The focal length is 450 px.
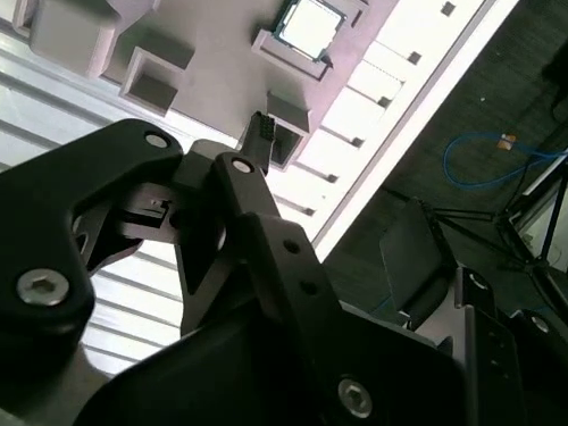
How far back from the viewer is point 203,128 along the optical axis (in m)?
0.36

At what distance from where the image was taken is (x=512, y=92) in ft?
4.01

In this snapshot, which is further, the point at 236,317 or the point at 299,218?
the point at 299,218

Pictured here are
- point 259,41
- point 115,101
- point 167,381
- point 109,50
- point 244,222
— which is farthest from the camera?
point 115,101

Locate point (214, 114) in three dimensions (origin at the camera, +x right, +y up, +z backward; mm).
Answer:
(-54, 77, -352)

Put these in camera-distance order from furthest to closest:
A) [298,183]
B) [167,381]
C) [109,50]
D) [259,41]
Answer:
[298,183], [259,41], [109,50], [167,381]

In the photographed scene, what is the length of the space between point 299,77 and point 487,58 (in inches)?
40.85

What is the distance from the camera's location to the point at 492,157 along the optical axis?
134.5cm

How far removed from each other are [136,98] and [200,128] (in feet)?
0.23

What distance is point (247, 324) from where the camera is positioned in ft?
0.25

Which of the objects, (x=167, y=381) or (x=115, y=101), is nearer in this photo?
(x=167, y=381)

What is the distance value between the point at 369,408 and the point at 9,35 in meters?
0.37

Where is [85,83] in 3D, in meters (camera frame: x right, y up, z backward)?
(-0.150, 0.098, -0.344)

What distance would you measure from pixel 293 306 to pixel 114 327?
1.570ft

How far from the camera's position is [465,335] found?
0.09 meters

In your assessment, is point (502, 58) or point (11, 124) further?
point (502, 58)

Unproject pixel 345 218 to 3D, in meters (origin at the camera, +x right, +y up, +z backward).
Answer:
(0.058, -0.005, -0.418)

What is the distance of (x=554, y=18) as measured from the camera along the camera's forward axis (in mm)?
1102

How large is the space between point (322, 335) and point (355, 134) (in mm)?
313

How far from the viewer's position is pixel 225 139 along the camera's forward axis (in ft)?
1.20

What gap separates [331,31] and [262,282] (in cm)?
26.1

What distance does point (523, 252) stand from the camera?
1165mm

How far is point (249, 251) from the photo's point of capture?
8.8 cm
